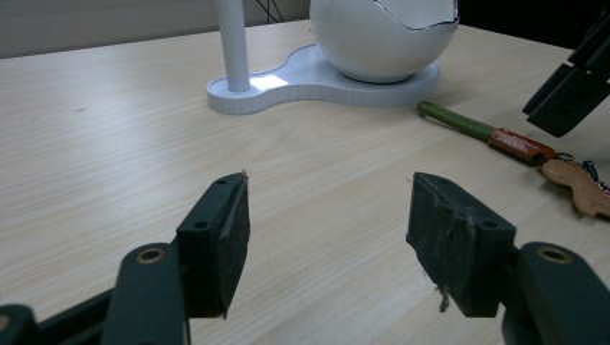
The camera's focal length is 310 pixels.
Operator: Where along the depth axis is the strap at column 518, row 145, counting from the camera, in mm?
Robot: 225
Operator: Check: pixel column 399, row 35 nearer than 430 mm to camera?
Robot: Yep
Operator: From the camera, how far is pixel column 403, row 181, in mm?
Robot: 204
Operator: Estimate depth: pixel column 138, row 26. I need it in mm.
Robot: 1421
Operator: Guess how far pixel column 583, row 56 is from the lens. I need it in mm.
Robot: 217
